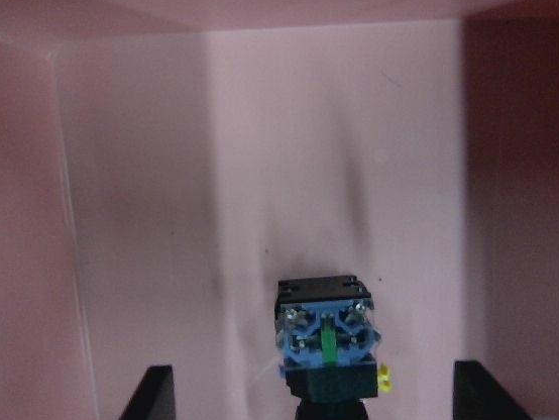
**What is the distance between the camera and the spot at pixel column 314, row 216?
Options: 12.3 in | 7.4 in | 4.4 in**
7.4 in

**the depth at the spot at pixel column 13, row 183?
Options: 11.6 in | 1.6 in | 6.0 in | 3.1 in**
6.0 in

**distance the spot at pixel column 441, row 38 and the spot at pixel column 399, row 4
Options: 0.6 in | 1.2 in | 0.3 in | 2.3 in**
1.2 in

